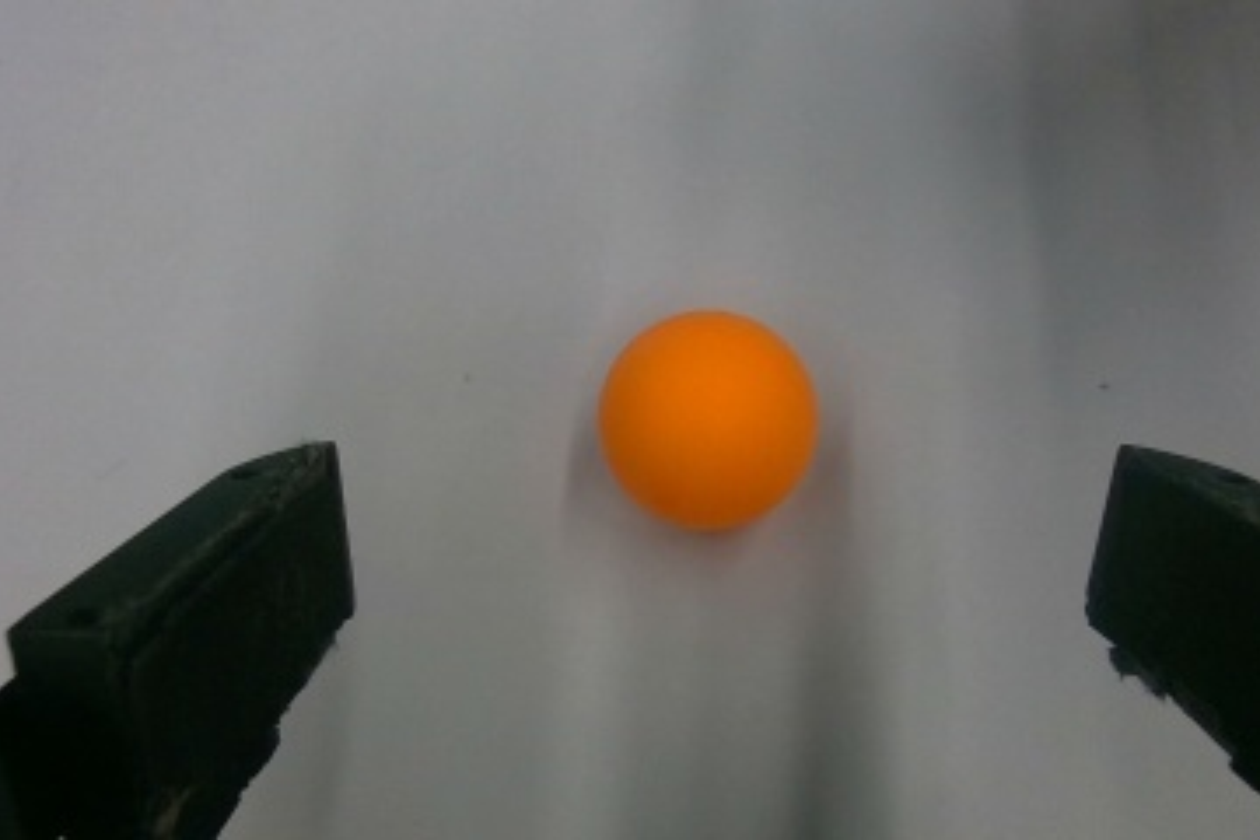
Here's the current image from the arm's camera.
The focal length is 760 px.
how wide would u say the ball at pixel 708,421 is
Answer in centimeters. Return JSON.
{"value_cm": 4}

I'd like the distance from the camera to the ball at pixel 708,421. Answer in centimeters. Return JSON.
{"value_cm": 13}

